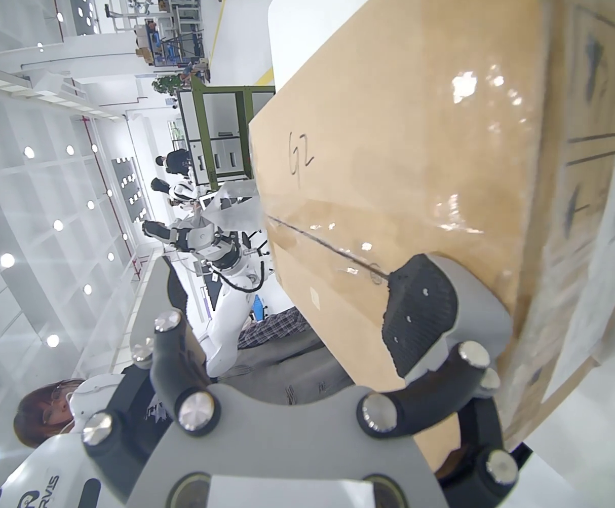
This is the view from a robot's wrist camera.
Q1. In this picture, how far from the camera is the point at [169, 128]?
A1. Somewhere near 586.5 centimeters.

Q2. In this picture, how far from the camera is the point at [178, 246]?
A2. Somewhere near 39.9 centimeters.

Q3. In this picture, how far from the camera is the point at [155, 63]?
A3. Somewhere near 482.1 centimeters.

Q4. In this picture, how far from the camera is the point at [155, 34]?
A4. Somewhere near 450.7 centimeters.

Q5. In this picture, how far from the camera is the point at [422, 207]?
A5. Somewhere near 11.1 centimeters.

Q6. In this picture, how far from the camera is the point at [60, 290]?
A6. Somewhere near 482.5 centimeters.

